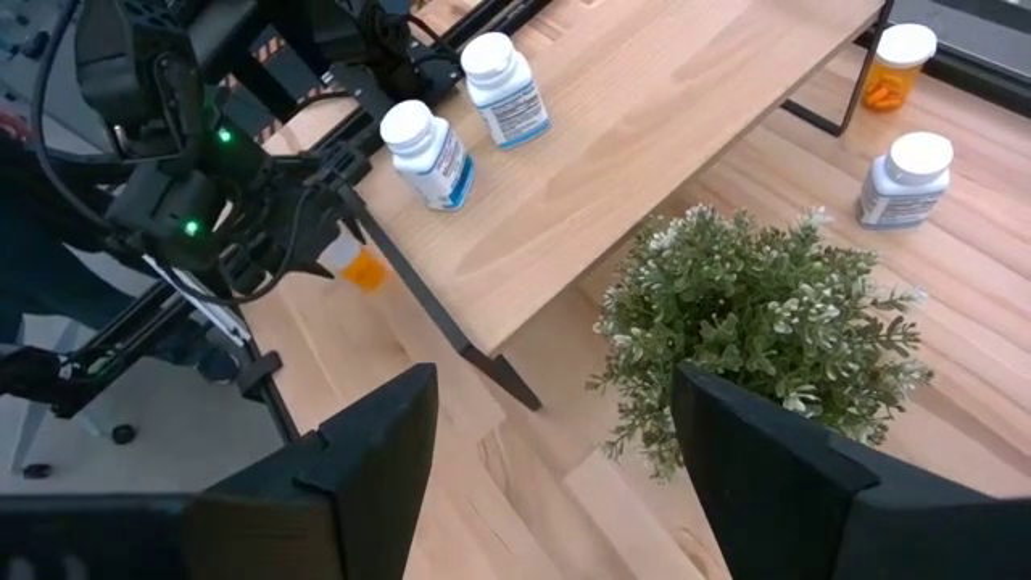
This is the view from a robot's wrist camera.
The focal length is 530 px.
Prompt: Is the white cap at x=907, y=47 on the right-hand or left-hand side of the white bottle at x=500, y=78 in this picture?
[a] left
[b] right
Response: b

Prompt: From this view, does the white bottle at x=500, y=78 appear narrower than 1.4 inches?
[a] No
[b] Yes
Response: a

